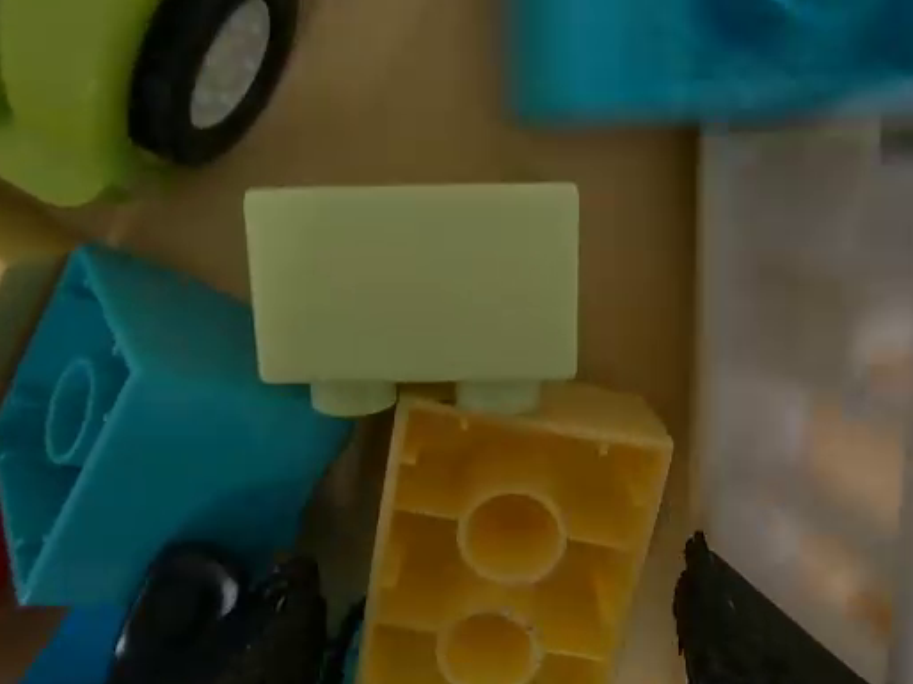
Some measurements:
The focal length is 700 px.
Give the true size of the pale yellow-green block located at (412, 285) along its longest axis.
~3.2 cm
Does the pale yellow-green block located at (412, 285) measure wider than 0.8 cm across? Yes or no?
yes
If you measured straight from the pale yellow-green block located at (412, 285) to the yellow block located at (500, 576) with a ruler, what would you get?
~3.7 cm
